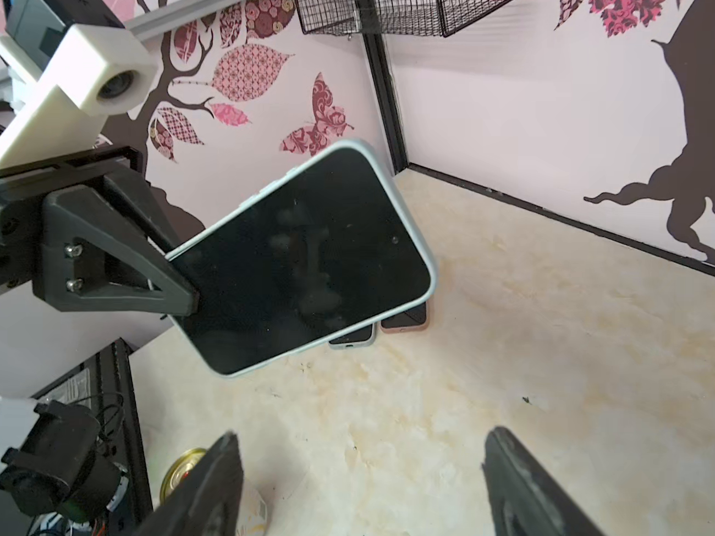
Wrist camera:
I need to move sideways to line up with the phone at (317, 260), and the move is 2.3 centimeters left.
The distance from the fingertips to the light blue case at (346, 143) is 10.2 centimeters.
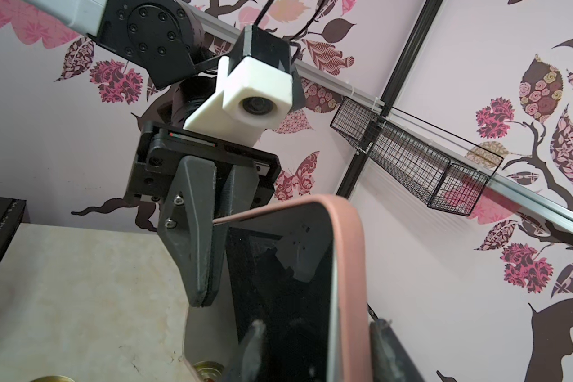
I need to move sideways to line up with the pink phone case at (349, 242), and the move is 0.8 centimeters right.
